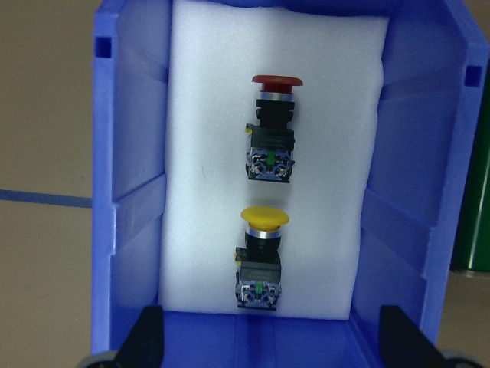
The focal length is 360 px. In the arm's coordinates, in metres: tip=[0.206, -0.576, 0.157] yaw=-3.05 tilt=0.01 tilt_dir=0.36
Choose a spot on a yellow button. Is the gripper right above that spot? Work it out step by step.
Yellow button: pixel (264, 218)
Spot straight below the gripper: (264, 240)
Offset right in the picture ≈ 0.000 m
Offset up in the picture ≈ 0.017 m
Picture right, in the arm's axes = (cos(yaw), sin(yaw)) = (cos(-3.05), sin(-3.05)) = (-0.996, -0.091)
Picture up, in the arm's axes = (-sin(yaw), cos(yaw)) = (0.091, -0.996)
Move = offset right × picture right + offset up × picture up = 0.000 × (-0.996, -0.091) + 0.017 × (0.091, -0.996) = (0.002, -0.017) m
Goal = tip + move = (0.206, -0.576) + (0.002, -0.017) = (0.208, -0.593) m
Length of the move = √(0.002² + (-0.017)²) = 0.017 m
Lined up (within 0.02 m)? 0.017 < 0.02, so yes
